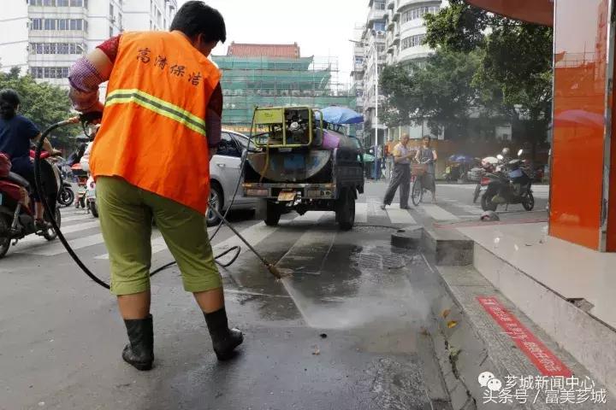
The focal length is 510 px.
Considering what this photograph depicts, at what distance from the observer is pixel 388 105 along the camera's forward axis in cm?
3831

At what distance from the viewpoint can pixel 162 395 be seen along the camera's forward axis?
7.75 feet

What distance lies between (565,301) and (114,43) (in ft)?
8.38

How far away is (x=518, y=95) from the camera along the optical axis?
1736 cm

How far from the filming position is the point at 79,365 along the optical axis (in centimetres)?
271

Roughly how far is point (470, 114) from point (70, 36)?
144ft

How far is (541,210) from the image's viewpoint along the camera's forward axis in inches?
363

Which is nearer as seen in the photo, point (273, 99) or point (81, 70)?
point (81, 70)

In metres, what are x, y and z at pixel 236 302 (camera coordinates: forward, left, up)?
(3.93, 0.55, -0.75)

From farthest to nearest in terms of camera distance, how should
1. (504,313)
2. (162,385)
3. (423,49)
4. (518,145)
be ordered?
(423,49)
(518,145)
(504,313)
(162,385)

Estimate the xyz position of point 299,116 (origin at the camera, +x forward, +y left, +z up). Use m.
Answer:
(7.91, 0.14, 1.37)

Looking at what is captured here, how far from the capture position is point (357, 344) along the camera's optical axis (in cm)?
304

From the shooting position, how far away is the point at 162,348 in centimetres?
296

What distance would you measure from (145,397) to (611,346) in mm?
1969

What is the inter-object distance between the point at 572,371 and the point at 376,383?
0.87 m

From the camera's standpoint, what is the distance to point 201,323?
3412mm

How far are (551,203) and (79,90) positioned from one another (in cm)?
410

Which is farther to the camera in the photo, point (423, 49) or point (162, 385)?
point (423, 49)

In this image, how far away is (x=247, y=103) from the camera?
167 ft

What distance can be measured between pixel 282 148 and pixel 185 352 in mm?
5255

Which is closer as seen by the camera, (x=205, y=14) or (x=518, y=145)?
(x=205, y=14)

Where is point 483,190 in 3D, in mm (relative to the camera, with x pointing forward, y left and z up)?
(10414, -3574, 287)

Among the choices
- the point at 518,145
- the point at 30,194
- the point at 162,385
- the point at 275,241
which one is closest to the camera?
the point at 162,385
